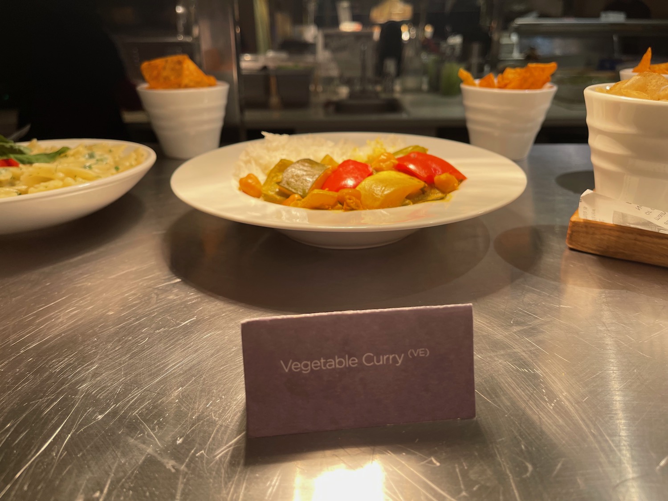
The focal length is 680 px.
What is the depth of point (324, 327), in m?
0.319
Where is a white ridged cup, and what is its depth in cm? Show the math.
Location: (506, 117)
Opposite edges: (466, 121), (545, 114)
Size in pixels = √((545 − 466)² + (121 − 114)²) = 79 px
True size ≈ 7.8 cm
Depth = focal length × true size ÷ size in pixels = 680 × 7.8 ÷ 79 = 67.1 cm
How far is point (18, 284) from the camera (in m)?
0.442
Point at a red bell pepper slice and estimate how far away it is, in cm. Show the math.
Location: (426, 167)
Opposite edges: (397, 161), (466, 176)
Size in pixels = √((466 − 397)² + (176 − 161)²) = 71 px
True size ≈ 4.9 cm
Depth = focal length × true size ÷ size in pixels = 680 × 4.9 ÷ 71 = 46.9 cm
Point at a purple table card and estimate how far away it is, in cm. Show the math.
Location: (357, 368)
Opposite edges: (245, 379), (471, 359)
Size in pixels = √((471 − 245)² + (379 − 359)²) = 227 px
True size ≈ 10.7 cm
Depth = focal length × true size ÷ size in pixels = 680 × 10.7 ÷ 227 = 32.1 cm
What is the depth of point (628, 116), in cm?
41.0
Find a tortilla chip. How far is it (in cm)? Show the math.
Location: (174, 73)
Opposite edges: (141, 69), (215, 78)
Size in pixels = √((215 − 141)² + (78 − 69)²) = 75 px
True size ≈ 7.6 cm
Depth = focal length × true size ÷ size in pixels = 680 × 7.6 ÷ 75 = 68.9 cm
